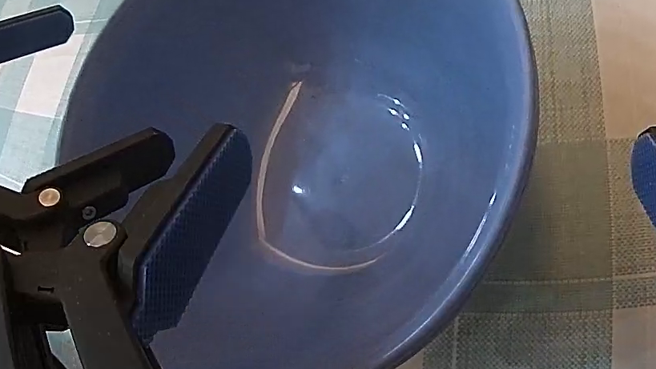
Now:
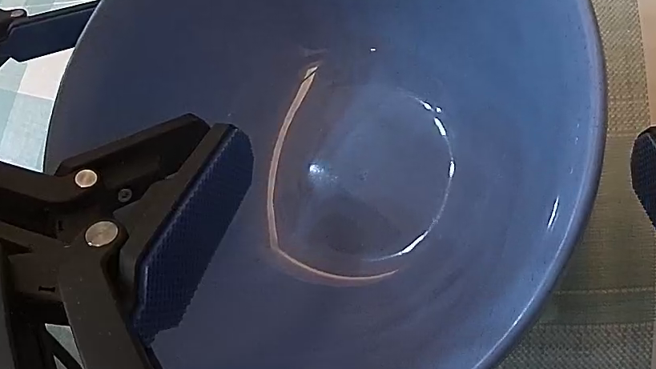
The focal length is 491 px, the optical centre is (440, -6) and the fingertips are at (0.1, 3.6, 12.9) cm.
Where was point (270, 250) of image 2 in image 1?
[261, 245]
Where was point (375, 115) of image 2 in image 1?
[354, 123]
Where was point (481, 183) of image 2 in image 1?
[445, 182]
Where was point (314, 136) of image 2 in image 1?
[299, 142]
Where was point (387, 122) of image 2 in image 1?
[364, 129]
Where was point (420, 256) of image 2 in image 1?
[395, 246]
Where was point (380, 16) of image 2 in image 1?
[359, 36]
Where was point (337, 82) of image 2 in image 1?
[320, 93]
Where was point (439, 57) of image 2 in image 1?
[409, 72]
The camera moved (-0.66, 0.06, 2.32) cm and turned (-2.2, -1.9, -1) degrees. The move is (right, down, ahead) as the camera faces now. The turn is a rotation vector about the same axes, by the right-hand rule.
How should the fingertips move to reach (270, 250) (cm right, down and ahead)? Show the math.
In image 1: (261, 245)
Lens distortion: too large to triangulate
Depth ≈ 16.3 cm
Right of the camera ≈ -6.6 cm
Down from the camera ≈ 9.9 cm
Offset = (right, down, depth) - fingertips = (-6.6, 9.9, 16.3) - (0.1, 3.6, 12.9) = (-6.7, 6.3, 3.4) cm
If I closed now, would that point be between the fingertips? no
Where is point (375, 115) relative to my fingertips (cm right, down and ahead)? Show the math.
In image 1: (354, 123)
Lens distortion: too large to triangulate
Depth ≈ 18.7 cm
Right of the camera = (x - centre x) × depth / focal length = (375 - 440) × 18.7 / 491 = -2.5 cm
Down from the camera = (y - centre y) × depth / focal length = (115 - (-6)) × 18.7 / 491 = 4.6 cm
Offset = (right, down, depth) - fingertips = (-2.5, 4.6, 18.7) - (0.1, 3.6, 12.9) = (-2.6, 1.0, 5.8) cm
If I closed now, would that point be between the fingertips? no
